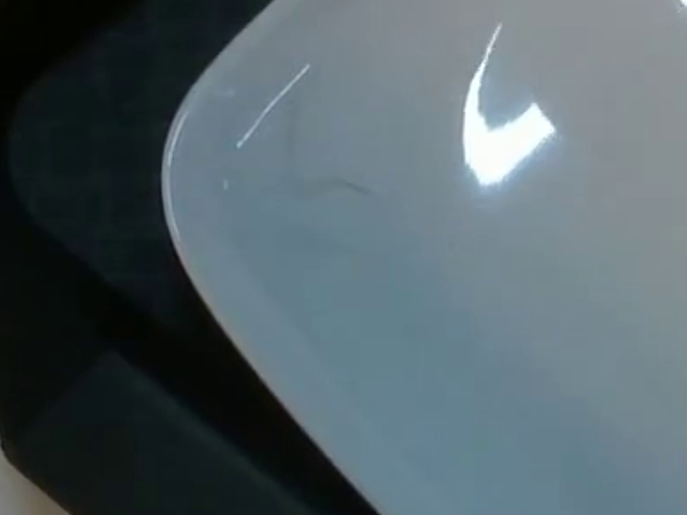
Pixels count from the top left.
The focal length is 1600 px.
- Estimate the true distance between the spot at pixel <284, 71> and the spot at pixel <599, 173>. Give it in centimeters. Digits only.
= 6
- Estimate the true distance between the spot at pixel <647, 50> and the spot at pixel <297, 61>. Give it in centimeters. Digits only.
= 7
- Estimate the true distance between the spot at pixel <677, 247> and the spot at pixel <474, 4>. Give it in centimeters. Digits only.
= 6
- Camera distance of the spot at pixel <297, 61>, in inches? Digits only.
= 12
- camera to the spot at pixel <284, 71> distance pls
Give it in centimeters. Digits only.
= 31
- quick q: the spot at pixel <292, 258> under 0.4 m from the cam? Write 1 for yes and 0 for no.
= 1
